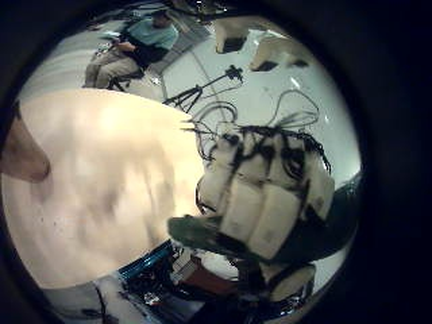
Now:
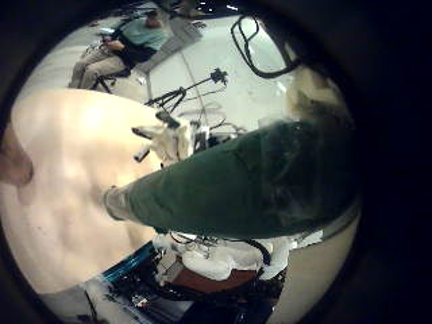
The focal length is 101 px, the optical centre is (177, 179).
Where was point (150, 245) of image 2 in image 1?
[168, 243]
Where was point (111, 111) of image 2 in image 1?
[128, 111]
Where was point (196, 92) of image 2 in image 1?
[212, 90]
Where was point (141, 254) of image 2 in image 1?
[158, 253]
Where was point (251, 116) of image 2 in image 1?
[267, 112]
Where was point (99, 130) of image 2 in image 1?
[117, 130]
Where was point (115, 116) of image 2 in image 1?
[133, 116]
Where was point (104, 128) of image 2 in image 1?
[123, 128]
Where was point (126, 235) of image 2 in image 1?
[145, 234]
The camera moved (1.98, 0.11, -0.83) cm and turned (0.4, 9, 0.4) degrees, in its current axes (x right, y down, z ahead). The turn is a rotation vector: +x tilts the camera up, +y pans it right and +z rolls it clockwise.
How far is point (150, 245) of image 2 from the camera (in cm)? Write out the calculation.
Same point in image 1: (168, 243)
Lens distortion: too large to triangulate
Depth by eye ≈ 50.7 cm
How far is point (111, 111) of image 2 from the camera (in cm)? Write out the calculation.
Same point in image 1: (128, 111)
Lens distortion: too large to triangulate
Depth by eye ≈ 35.7 cm
